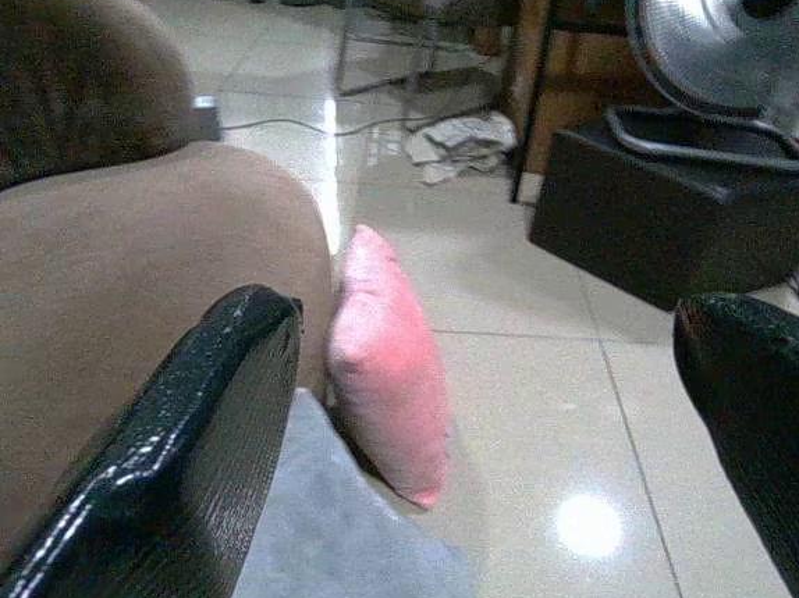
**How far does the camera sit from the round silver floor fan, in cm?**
Close to 100 cm.

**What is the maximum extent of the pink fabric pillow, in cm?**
My estimate is 40 cm.

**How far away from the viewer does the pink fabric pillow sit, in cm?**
I'd estimate 66 cm.

